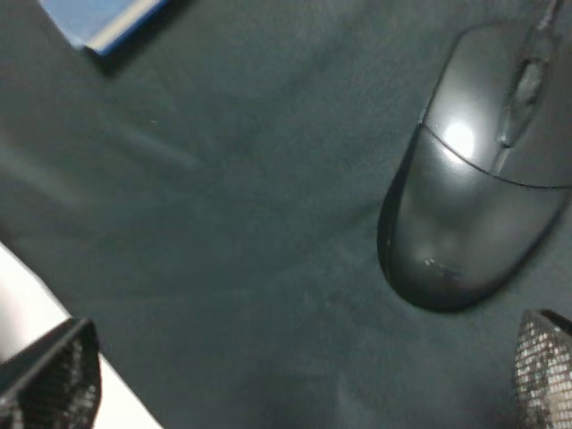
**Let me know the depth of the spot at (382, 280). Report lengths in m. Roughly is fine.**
From where the picture was taken, the spot at (382, 280) is about 0.22m away.

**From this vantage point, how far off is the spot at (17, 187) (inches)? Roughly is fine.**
Seen from the camera, the spot at (17, 187) lies at a depth of 10in.

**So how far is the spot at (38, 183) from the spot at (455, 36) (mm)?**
Taking depth into account, the spot at (38, 183) and the spot at (455, 36) are 188mm apart.

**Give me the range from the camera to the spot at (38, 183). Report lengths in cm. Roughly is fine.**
From where the picture was taken, the spot at (38, 183) is about 24cm away.

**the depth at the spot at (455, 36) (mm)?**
The distance between the lens and the spot at (455, 36) is 215mm.

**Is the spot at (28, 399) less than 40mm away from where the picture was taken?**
No.

